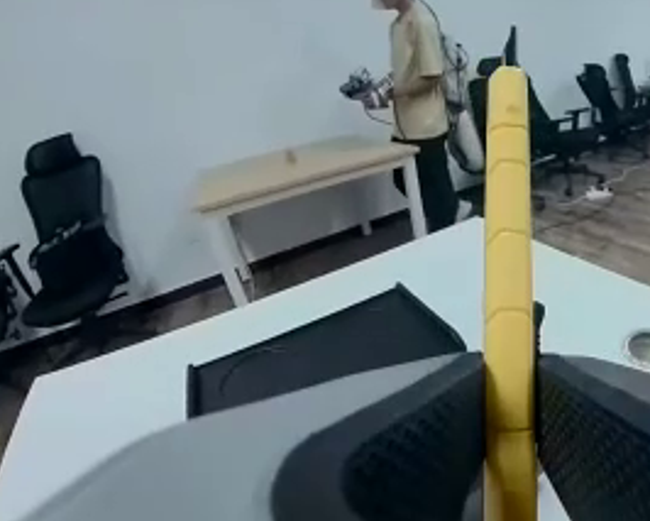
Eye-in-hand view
Q: Need to know how much deeper the spot at pixel 643,84 is than the spot at pixel 582,77. (in m)
A: 0.42 m
Q: Which is nearer in depth, the spot at pixel 419,50 or the spot at pixel 321,226?
A: the spot at pixel 419,50
Q: Is it the case that the spot at pixel 587,289 is closer to the camera than the spot at pixel 614,125?
A: yes
Q: How far into the scene is the spot at pixel 216,182, counting from the camera, in m?
A: 1.90 m
Q: Distance of the spot at pixel 216,182 relative to the spot at pixel 419,50, in m?
A: 1.15 m
